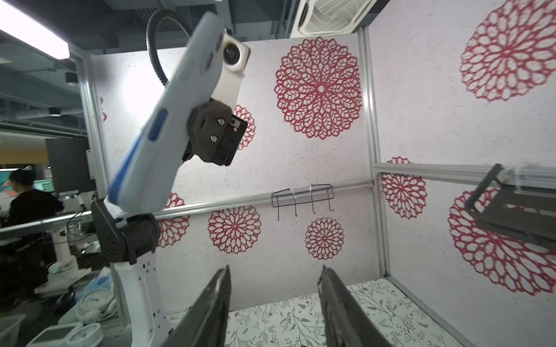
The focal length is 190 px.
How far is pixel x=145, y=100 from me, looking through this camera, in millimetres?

That's 717 millimetres.

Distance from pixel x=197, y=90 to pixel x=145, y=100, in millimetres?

729 millimetres

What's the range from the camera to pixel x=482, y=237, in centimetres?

Looks like 46.0 centimetres.

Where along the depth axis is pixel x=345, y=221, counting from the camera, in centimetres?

Roughly 81.7 centimetres from the viewpoint.

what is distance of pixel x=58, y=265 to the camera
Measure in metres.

Roughly 1.007 metres.

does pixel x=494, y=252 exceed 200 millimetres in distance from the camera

Yes.

